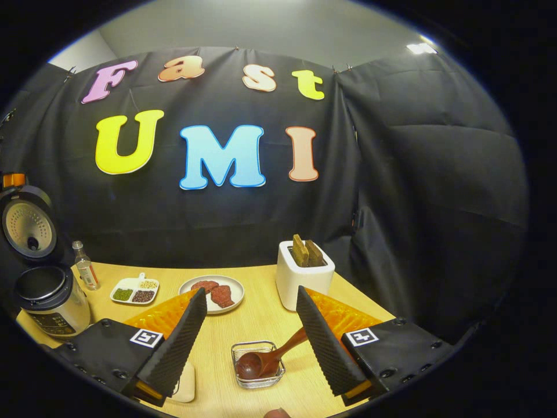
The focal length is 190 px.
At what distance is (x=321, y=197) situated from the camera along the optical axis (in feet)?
3.138

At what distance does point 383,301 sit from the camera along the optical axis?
2.370ft

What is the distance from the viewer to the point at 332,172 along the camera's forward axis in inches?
37.55

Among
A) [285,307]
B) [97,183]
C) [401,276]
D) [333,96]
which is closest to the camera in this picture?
[285,307]

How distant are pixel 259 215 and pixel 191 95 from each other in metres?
0.736

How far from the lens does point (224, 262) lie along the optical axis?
2.589 feet

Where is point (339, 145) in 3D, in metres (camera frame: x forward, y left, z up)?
(0.946, -0.353, 0.398)

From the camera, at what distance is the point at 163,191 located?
0.653 metres

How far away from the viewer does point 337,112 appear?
94.4 centimetres

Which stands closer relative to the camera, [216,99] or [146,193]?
[146,193]

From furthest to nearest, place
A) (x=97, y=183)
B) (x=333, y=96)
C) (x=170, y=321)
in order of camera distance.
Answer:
(x=333, y=96) > (x=97, y=183) > (x=170, y=321)

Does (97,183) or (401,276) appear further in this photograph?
(401,276)

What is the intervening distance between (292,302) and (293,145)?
29.96 inches

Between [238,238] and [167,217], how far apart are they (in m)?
0.329

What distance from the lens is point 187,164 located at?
0.683 metres

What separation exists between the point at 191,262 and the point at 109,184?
0.545 metres

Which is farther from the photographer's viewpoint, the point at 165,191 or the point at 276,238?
the point at 276,238

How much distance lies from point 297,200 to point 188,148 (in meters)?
0.569

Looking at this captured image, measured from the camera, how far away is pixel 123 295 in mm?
367

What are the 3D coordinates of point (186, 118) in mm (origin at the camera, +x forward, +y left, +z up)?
(652, 387, 463)

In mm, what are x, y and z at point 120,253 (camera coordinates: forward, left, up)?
(581, 693, -230)

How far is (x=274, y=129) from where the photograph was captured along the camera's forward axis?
32.31 inches

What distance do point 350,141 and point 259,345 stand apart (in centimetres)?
108.4
